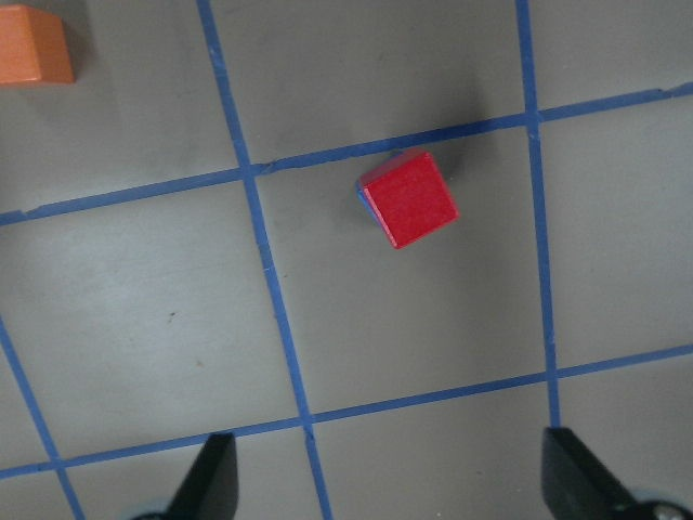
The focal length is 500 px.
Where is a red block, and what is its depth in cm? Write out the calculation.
Pixel: (405, 192)
Opposite edges: (373, 215), (442, 179)
Size in pixels = √((442 − 373)² + (215 − 179)²) = 78 px
Physical size ≈ 5.4 cm
Distance = focal length × physical size ÷ size in pixels = 500 × 5.4 ÷ 78 = 34.6 cm
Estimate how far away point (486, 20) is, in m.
0.389
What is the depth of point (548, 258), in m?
0.446
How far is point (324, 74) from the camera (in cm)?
39.6
